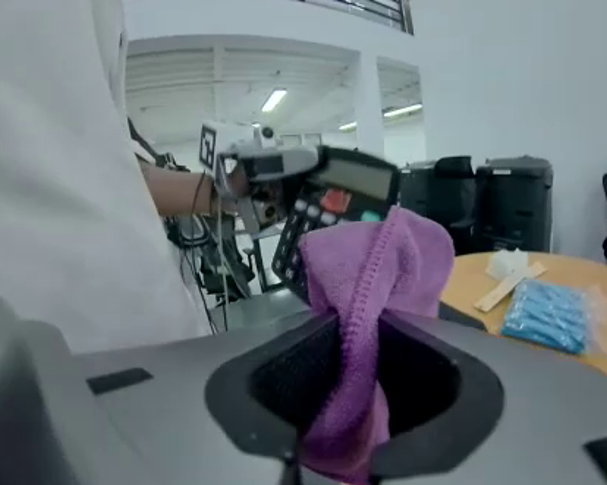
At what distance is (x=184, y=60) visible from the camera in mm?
1981

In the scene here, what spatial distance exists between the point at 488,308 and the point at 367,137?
216.6cm

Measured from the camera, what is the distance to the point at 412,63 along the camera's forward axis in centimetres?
193.6

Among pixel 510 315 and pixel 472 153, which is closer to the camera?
pixel 510 315

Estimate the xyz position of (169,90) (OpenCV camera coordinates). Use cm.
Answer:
(-205.9, -203.7, 261.6)

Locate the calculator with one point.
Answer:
[337,194]

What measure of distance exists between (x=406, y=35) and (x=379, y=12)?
52.8 centimetres

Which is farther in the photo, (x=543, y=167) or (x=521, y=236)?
(x=521, y=236)

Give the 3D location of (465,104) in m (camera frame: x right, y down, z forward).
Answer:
(1.662, -1.435, 1.614)

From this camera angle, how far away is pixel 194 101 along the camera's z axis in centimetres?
326.1

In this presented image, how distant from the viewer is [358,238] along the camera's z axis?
10.8cm

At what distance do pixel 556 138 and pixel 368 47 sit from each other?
212.5 centimetres

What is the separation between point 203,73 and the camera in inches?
94.07

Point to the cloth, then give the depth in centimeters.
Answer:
[364,293], 9.8 centimeters

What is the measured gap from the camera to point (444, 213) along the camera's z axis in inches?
60.60

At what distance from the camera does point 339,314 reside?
10.0cm

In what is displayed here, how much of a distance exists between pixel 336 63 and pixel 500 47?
7.199ft

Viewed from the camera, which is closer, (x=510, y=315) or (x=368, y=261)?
(x=368, y=261)

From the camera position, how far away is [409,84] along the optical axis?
10.257 feet
